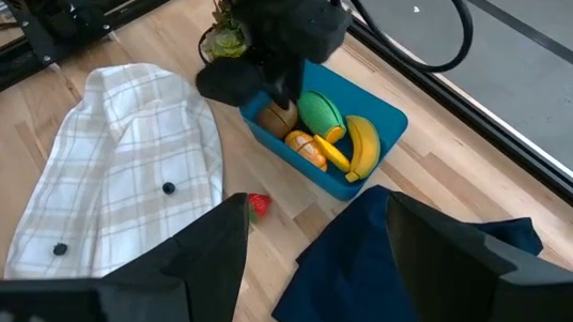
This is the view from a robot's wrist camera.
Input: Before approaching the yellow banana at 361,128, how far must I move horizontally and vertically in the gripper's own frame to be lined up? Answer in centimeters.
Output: right: 8.4 cm, down: 8.3 cm
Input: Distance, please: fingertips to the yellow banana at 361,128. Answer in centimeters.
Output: 36.3 cm
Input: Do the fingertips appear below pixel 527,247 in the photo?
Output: no
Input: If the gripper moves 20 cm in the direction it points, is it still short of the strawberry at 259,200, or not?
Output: yes
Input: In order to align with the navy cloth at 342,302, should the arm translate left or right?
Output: right
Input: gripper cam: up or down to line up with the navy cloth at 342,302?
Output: down
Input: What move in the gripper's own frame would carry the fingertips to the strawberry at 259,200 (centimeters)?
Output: left: 4.8 cm, down: 15.5 cm, forward: 28.0 cm
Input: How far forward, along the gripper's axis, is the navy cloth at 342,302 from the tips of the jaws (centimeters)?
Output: 20.4 cm
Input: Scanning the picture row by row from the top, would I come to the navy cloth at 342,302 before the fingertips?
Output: no
